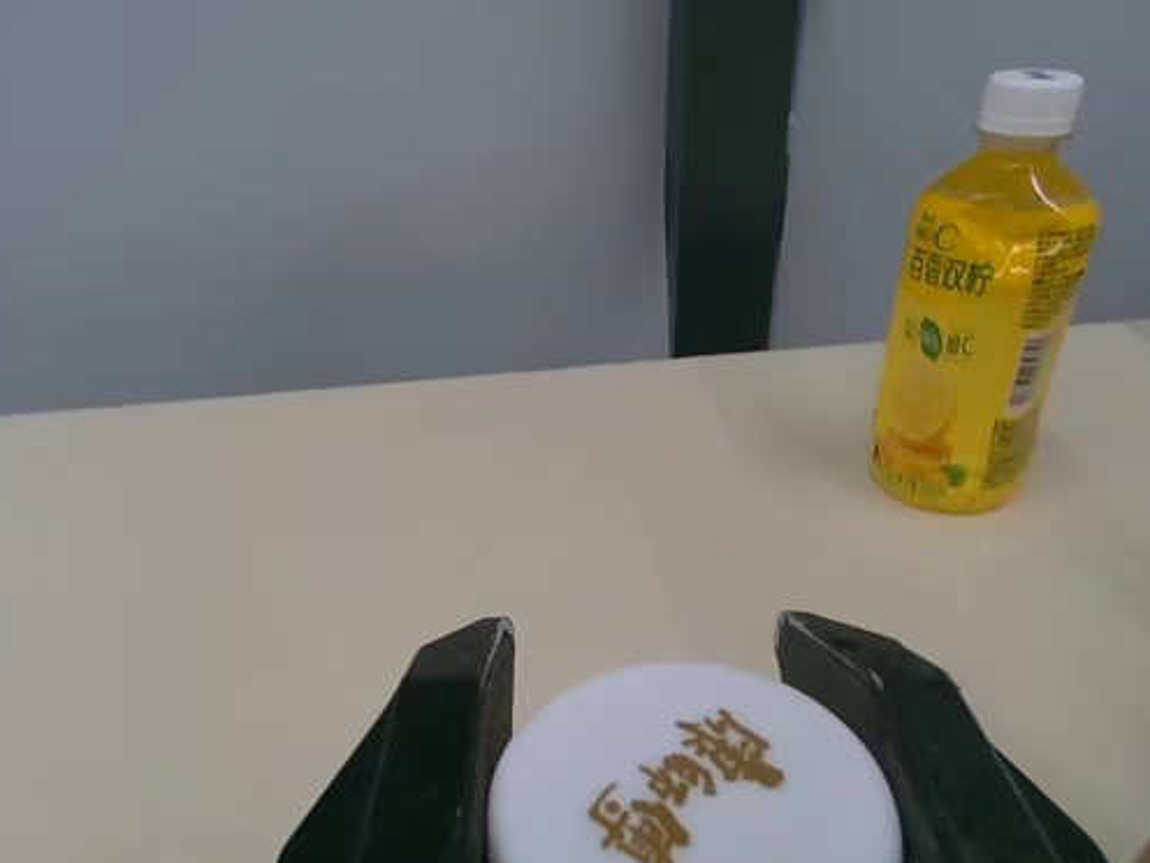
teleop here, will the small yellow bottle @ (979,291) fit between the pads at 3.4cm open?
no
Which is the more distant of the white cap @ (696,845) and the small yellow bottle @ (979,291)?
The small yellow bottle is deeper.
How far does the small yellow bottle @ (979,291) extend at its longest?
About 16.0cm.
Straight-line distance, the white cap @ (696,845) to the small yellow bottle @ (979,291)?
Just about 31.0cm.
